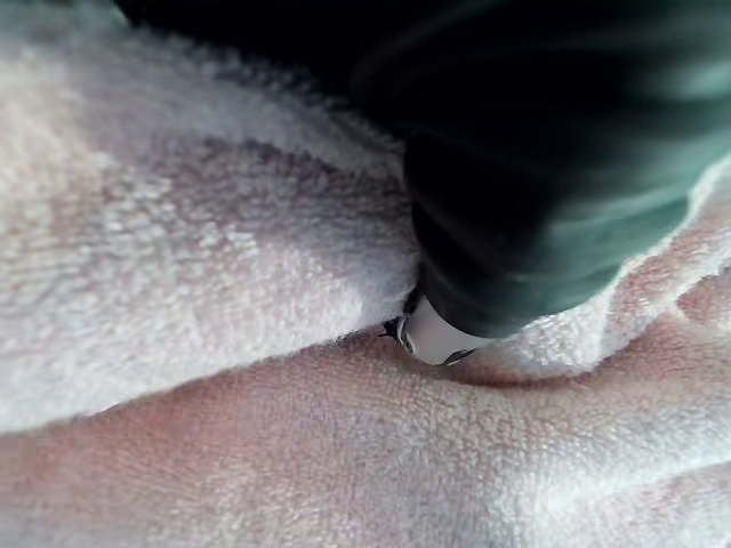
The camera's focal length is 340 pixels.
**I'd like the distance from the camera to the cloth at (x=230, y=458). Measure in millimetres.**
84

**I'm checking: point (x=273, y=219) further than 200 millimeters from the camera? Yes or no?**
no

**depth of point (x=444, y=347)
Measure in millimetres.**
77

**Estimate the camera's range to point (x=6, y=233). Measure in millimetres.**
67

